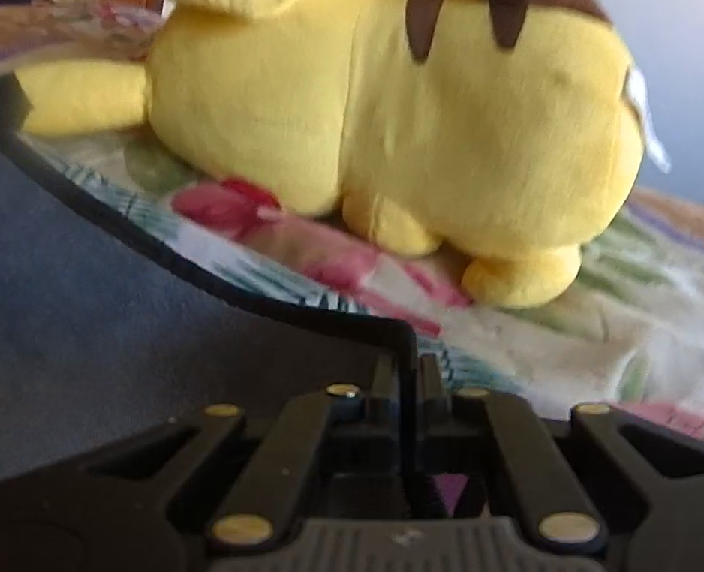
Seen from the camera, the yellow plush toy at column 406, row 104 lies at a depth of 34.3 cm.
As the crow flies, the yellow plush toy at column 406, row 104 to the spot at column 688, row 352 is 26.0 cm.
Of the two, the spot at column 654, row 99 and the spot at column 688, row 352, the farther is the spot at column 654, row 99.
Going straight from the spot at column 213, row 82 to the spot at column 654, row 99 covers 115.6 cm.
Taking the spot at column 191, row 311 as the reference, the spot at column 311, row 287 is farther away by 10.9 cm.
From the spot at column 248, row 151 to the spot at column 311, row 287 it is 13.0 cm.
